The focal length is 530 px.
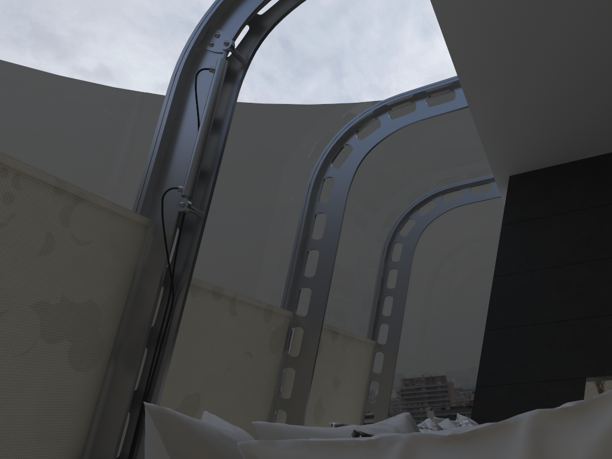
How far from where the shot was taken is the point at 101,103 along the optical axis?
238 centimetres

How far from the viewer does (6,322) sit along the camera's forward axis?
200 cm

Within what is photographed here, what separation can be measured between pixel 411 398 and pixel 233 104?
3.72 meters

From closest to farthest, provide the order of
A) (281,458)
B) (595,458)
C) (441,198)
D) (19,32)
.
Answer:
(595,458) → (281,458) → (19,32) → (441,198)

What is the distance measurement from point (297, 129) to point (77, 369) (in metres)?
2.21

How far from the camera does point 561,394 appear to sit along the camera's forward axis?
4.00 m

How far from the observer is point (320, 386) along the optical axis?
14.6 ft

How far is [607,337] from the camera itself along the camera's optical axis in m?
3.98

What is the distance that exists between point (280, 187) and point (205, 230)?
2.84ft

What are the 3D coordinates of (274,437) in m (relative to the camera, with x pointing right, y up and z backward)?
(-0.09, -0.57, -1.45)

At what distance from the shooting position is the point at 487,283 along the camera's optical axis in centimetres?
526

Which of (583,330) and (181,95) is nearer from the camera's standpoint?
(181,95)

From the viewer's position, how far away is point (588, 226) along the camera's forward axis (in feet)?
14.0

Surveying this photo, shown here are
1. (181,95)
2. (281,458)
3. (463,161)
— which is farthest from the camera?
(463,161)

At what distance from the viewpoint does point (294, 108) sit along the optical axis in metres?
3.67

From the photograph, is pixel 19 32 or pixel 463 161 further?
pixel 463 161

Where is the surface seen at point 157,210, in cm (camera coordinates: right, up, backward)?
(-74, 10, -262)

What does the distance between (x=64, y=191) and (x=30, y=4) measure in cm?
73

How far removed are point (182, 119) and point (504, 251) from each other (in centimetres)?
300

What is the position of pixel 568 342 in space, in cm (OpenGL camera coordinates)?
(202, -87, -408)

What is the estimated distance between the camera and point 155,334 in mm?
2504

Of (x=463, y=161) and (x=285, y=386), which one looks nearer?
(x=285, y=386)

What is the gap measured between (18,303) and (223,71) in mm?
1427
